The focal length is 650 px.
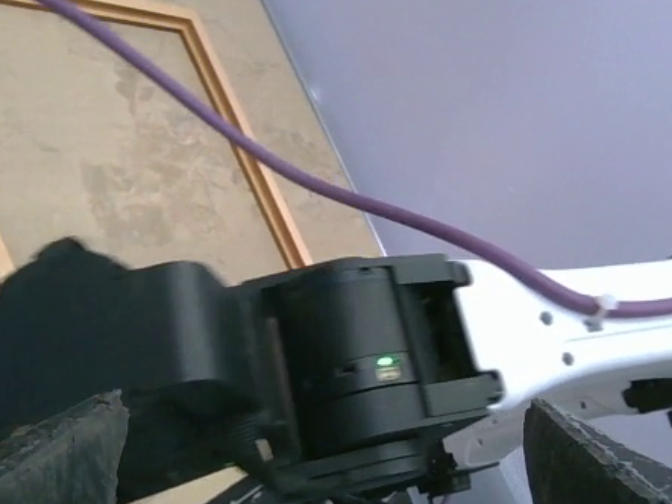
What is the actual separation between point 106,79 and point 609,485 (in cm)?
62.1

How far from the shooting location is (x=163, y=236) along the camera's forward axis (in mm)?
596

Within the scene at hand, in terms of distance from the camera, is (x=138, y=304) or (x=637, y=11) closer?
(x=138, y=304)

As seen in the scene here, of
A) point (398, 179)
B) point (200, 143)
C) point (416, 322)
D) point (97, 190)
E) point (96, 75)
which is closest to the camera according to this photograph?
point (416, 322)

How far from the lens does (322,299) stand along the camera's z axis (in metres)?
0.235

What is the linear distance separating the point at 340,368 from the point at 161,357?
0.075 metres

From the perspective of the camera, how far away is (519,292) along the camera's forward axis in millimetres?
265

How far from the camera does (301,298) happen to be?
9.42 inches

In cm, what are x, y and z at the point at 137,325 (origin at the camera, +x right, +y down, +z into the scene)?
(-5.2, 2.0, 17.3)

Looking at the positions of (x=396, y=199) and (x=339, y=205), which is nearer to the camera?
(x=339, y=205)

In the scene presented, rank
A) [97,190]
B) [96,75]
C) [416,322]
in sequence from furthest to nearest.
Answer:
[96,75], [97,190], [416,322]

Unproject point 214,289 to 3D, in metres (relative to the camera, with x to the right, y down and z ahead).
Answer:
(-0.034, 0.011, 0.187)

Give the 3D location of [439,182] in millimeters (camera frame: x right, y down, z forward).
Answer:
(140, -92, 886)

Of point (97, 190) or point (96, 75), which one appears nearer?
point (97, 190)

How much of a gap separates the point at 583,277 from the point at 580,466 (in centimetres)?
19.3

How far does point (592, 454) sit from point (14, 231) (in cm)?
48.1

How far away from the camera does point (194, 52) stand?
0.740m

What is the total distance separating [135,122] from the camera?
63.3cm

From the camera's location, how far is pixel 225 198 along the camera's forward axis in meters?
0.681

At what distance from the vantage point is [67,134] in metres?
0.565

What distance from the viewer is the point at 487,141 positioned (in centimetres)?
84.1

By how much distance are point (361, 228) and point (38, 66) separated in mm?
422

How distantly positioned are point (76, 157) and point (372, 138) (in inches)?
18.21
